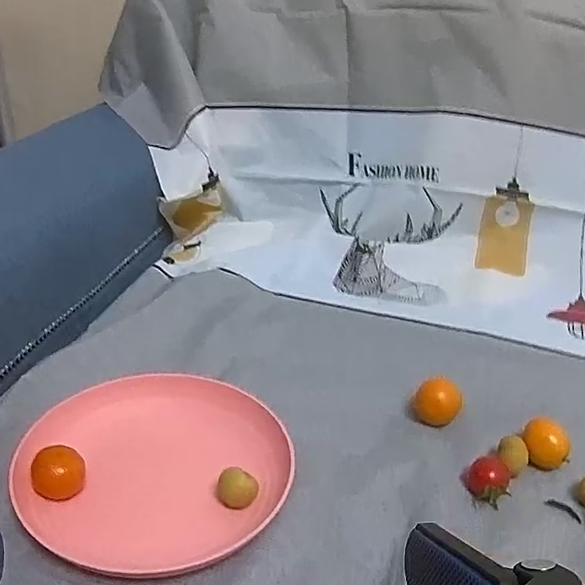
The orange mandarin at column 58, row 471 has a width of 4cm.
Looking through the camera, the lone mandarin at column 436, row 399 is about 48cm away.
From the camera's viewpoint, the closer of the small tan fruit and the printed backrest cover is the small tan fruit.
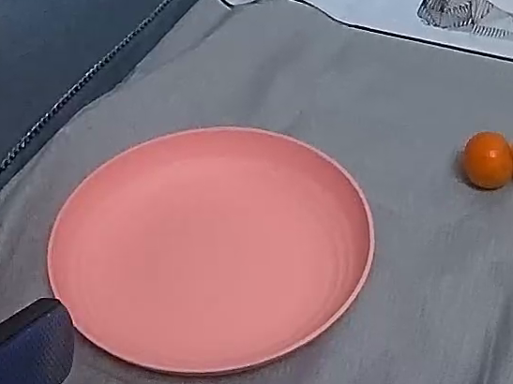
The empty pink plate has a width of 20cm.
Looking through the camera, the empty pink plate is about 44cm away.
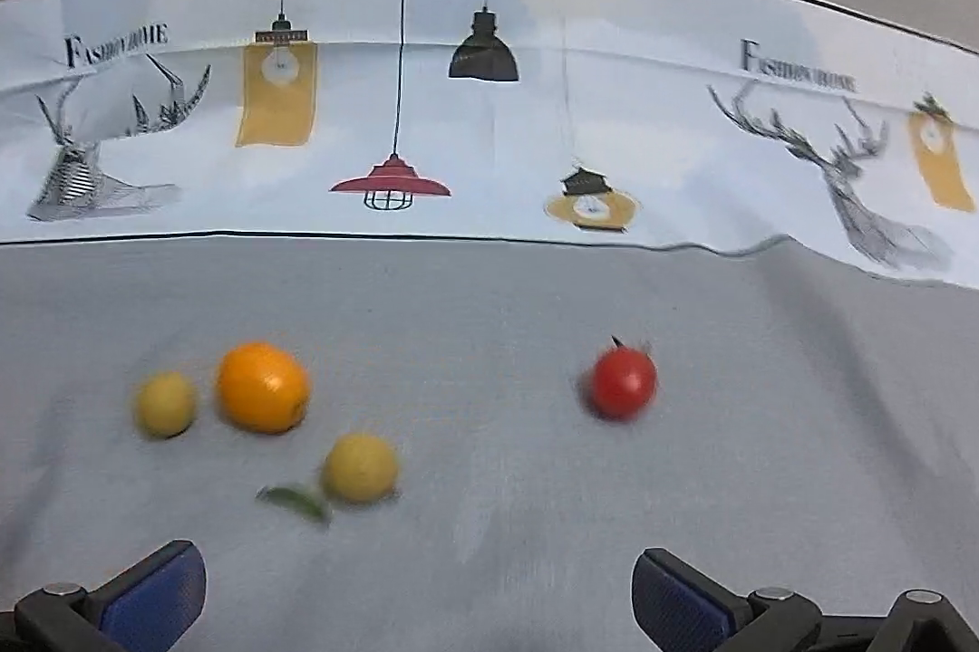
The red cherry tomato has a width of 3cm.
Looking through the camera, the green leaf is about 25cm away.
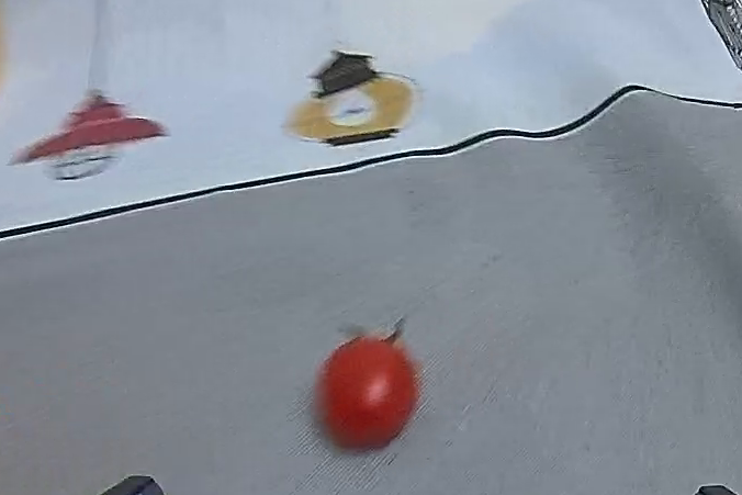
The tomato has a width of 3cm.
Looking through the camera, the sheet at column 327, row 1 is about 46cm away.
